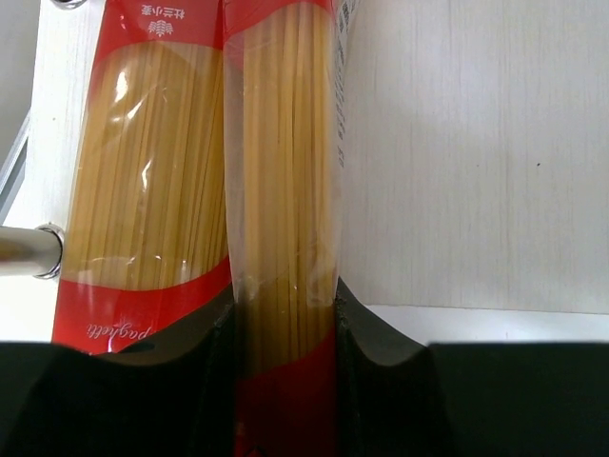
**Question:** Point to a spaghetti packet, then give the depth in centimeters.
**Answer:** <281, 190>, 10.6 centimeters

